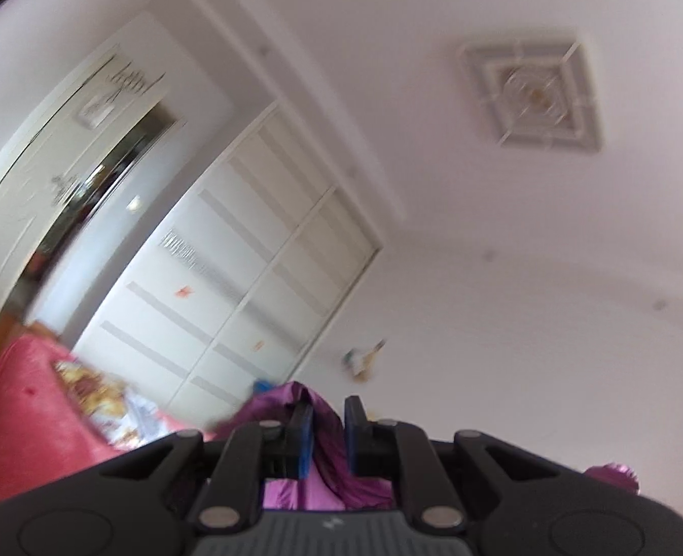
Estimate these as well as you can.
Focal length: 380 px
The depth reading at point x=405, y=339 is 2.6 m.
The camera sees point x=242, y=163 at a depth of 2.4 m.
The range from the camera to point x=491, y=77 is 1.4 m.
